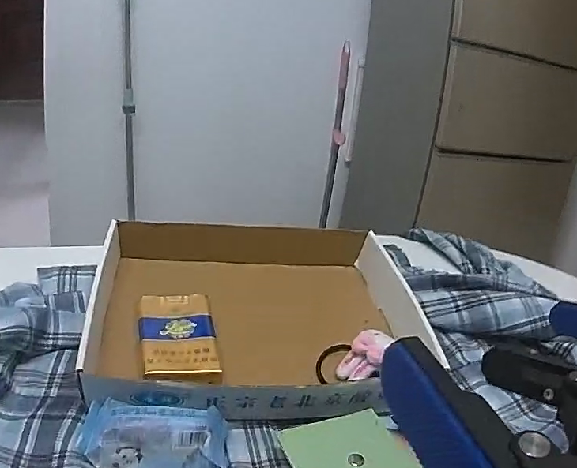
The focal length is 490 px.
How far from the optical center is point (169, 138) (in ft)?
4.650

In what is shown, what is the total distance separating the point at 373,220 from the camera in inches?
57.30

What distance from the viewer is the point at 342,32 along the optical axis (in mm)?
1411

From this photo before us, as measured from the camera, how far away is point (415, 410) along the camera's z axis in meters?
0.097

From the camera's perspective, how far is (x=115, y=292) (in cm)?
39.1

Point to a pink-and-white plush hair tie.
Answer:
(363,352)

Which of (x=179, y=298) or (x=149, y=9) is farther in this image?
(x=149, y=9)

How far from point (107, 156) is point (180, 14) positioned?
1.594 feet

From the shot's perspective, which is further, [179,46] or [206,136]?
[206,136]

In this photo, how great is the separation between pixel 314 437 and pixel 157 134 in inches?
49.94

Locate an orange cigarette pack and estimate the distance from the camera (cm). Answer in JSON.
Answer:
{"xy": [180, 336], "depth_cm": 33.7}

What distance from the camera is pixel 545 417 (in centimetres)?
33.8

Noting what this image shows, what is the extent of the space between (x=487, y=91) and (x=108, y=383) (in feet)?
3.525

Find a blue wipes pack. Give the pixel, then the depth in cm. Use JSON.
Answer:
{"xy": [155, 436], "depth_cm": 24.9}

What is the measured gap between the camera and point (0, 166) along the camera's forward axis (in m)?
2.427

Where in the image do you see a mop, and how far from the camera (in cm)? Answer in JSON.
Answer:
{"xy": [129, 62], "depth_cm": 125.8}

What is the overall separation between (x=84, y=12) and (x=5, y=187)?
145.5 cm

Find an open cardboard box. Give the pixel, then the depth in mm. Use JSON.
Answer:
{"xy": [399, 290], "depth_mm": 408}

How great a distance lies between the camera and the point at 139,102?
134.0cm

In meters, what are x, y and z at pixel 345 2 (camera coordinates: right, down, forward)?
(0.200, -0.696, 1.367)

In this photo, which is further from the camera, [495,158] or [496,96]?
[495,158]

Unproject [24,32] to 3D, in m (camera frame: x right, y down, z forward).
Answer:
(-2.102, -1.656, 3.286)
